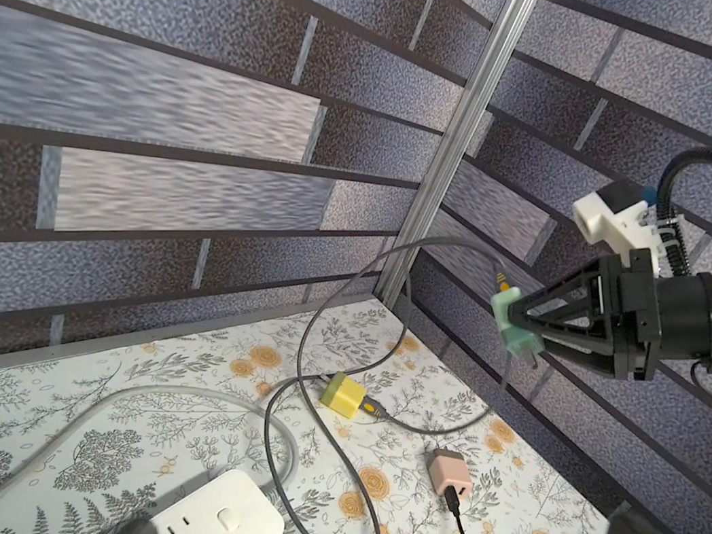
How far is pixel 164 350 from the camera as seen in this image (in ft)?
1.774

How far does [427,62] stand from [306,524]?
586 millimetres

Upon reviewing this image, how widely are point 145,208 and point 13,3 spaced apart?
198 millimetres

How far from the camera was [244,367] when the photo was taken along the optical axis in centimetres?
56.9

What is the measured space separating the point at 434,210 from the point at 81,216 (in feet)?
1.820

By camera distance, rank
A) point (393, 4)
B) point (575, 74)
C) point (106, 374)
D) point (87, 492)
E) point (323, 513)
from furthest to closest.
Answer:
point (575, 74) → point (393, 4) → point (106, 374) → point (323, 513) → point (87, 492)

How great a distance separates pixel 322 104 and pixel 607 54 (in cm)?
40.7

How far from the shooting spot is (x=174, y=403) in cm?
48.5

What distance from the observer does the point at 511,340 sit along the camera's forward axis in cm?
36.2

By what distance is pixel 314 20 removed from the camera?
52.5cm

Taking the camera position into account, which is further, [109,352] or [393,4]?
[393,4]

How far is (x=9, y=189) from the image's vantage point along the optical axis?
0.415m

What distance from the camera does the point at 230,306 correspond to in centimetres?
67.0

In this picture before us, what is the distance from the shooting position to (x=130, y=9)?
40.5 cm

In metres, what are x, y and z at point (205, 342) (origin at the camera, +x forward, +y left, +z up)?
(0.579, 0.186, -0.088)

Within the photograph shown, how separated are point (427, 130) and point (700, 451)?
0.580 metres

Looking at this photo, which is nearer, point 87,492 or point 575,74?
point 87,492

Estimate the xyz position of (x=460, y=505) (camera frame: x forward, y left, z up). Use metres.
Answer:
(0.497, -0.116, -0.246)

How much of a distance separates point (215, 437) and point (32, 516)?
156 mm

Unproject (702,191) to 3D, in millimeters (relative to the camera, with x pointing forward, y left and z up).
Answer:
(563, -441, 90)

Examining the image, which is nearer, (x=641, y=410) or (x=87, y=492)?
(x=87, y=492)

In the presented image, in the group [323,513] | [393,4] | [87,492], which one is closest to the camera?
[87,492]

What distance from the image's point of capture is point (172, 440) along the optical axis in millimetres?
448
